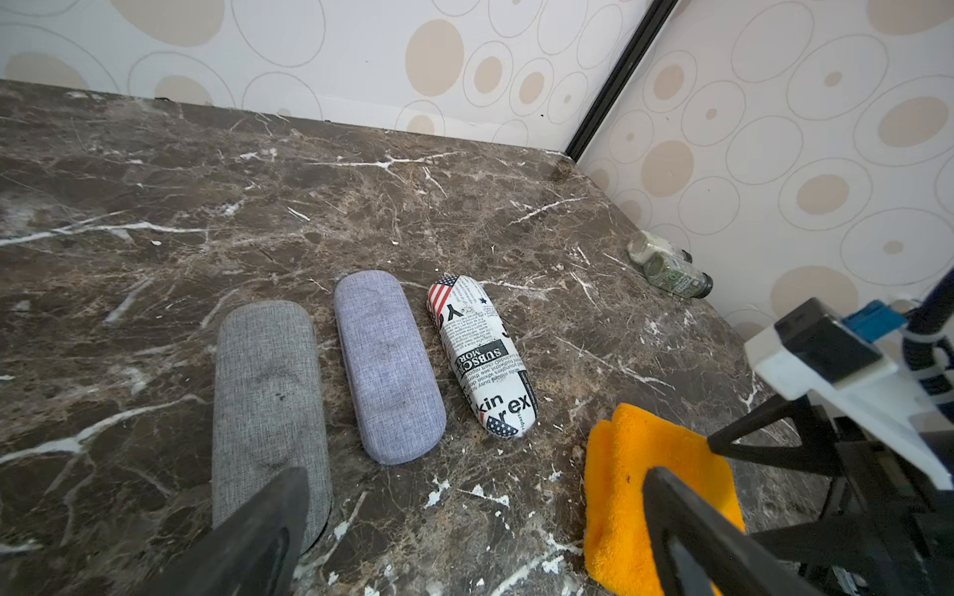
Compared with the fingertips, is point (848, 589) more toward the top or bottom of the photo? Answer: Point (848, 589) is closer to the bottom edge than the fingertips.
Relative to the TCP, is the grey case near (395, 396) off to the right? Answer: no
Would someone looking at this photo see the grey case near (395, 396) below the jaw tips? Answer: No.
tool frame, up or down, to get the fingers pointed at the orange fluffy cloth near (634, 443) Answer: It's down.
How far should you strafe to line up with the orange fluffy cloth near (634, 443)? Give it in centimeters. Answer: Roughly 13.6 cm right.
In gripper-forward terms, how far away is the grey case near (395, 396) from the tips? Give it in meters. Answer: That'd be 0.124 m.
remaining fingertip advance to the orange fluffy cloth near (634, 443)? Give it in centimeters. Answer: Close to 13.7 cm.
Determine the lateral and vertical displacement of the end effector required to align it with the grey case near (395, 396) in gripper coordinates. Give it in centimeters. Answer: It's 5.6 cm left and 8.2 cm down in the gripper's frame.
